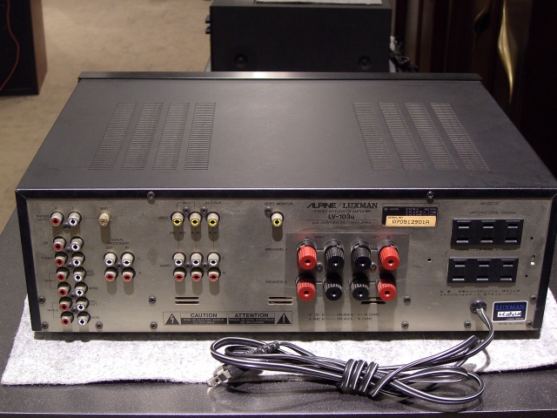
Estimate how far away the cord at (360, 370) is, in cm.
74.6
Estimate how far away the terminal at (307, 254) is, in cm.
74.7
